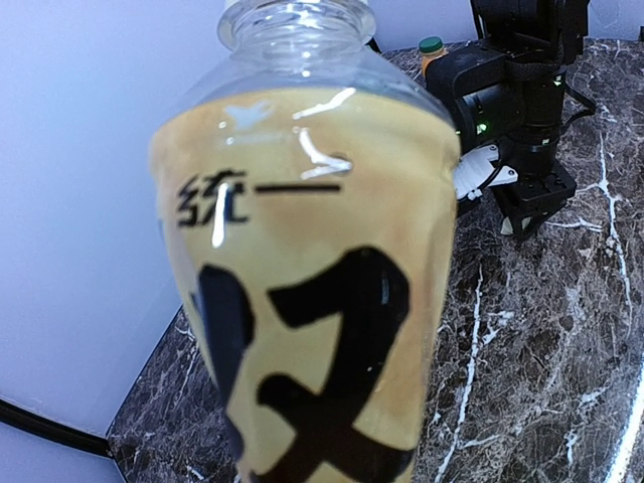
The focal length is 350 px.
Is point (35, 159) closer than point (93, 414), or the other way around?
point (35, 159)

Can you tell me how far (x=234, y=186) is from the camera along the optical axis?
0.159 feet

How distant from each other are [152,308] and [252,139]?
0.642 metres

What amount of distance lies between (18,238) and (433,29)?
101.0cm

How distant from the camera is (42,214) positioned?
1.428 feet

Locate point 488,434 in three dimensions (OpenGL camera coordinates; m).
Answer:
(0.161, -0.176, -0.256)

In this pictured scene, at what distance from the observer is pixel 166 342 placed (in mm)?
573

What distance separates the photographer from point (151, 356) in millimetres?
574

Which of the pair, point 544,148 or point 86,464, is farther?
point 86,464

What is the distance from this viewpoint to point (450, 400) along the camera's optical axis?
0.295 m

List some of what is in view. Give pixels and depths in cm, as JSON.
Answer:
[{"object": "green cap", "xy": [431, 44], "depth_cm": 47.9}]

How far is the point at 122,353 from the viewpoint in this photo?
0.564 meters

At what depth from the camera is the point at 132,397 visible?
1.757 feet

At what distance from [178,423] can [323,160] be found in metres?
0.534

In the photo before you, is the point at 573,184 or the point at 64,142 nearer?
the point at 573,184

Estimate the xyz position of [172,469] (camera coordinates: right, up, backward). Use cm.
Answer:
(-20.7, -33.2, -40.2)

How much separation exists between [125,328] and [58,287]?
0.150 metres

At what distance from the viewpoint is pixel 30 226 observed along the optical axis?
0.422 metres
